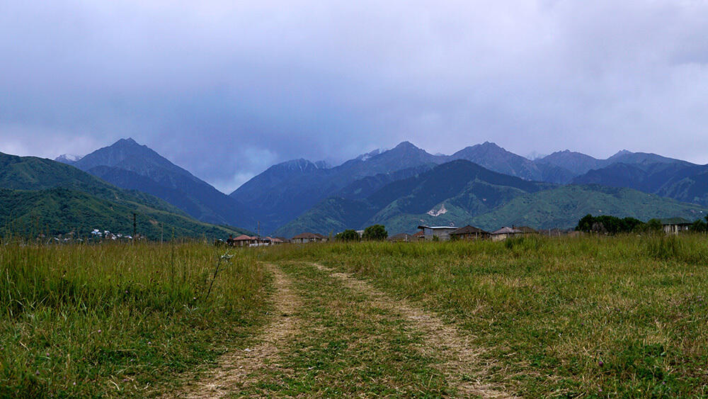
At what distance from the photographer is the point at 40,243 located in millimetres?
7918

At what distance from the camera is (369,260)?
668 inches

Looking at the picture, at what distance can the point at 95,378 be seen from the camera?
14.6ft

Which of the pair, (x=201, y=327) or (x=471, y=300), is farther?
(x=471, y=300)

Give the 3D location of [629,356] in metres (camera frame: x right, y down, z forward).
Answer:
(3.16, 1.80, 4.71)

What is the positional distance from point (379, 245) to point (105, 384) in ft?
60.6

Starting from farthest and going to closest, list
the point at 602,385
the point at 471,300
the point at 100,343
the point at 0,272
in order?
the point at 471,300 > the point at 0,272 > the point at 100,343 > the point at 602,385

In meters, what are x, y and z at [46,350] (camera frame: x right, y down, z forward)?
(-3.65, 1.79, 4.86)

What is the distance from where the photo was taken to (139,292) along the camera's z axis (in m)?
7.56

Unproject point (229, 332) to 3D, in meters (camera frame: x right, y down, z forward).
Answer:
(-2.10, 2.22, 6.88)

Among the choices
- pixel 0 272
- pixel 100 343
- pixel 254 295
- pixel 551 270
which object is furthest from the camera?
pixel 551 270

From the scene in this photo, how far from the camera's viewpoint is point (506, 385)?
4.54 m

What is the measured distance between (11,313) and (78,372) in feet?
7.73

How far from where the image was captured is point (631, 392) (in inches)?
157

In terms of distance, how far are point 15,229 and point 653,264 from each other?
623 inches

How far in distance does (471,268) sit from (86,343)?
35.0 feet

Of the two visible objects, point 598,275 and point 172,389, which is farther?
point 598,275

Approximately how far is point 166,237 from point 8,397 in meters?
10.5

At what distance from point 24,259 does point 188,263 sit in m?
3.11

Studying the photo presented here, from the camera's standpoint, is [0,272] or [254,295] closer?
[0,272]

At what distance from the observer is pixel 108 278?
743cm

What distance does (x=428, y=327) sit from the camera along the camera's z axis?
282 inches

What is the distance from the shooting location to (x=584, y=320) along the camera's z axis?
6.43m
